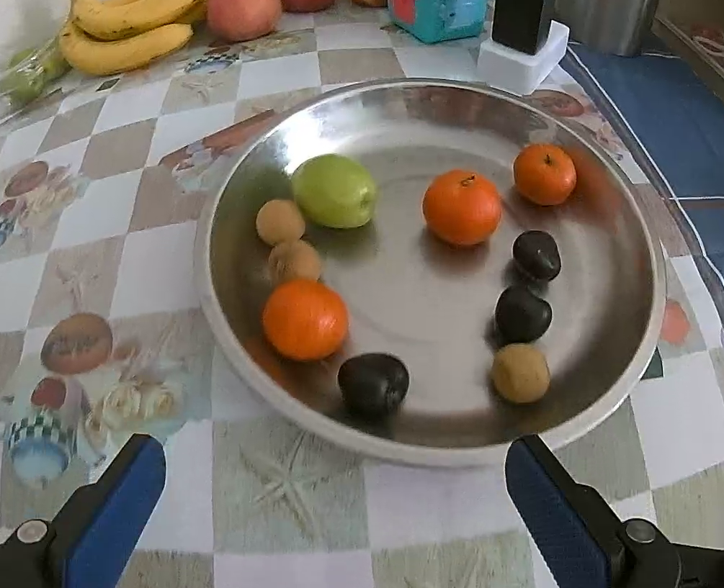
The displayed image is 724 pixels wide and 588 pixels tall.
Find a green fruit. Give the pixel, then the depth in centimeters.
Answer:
(336, 189), 21.5 centimeters

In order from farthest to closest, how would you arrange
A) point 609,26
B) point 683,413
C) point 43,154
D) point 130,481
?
point 609,26
point 43,154
point 683,413
point 130,481

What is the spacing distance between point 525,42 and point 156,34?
1.111ft

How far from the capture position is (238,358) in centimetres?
16.9

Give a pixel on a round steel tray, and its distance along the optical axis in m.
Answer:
(606, 396), 0.153 m

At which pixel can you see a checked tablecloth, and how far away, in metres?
[292, 569], 0.152 metres

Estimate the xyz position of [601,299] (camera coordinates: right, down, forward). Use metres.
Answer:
(0.125, 0.001, 0.206)

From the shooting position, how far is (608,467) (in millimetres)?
168

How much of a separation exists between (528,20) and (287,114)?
19.5 cm

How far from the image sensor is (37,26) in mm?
396

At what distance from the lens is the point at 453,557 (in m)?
0.153

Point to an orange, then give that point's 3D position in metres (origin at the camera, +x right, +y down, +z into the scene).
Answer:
(305, 318), at (-0.023, 0.010, 0.181)

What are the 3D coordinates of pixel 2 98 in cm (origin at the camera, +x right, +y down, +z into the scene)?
(-47.4, -27.5, 40.3)

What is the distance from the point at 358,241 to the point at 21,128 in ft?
1.302

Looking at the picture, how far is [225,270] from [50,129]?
307 mm

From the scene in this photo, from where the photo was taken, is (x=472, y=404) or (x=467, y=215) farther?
(x=467, y=215)

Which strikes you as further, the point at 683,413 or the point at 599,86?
the point at 599,86

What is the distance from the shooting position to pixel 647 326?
0.552ft

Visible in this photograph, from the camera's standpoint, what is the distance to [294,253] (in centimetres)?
20.7

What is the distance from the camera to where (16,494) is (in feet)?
0.535

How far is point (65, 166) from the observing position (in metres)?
0.294
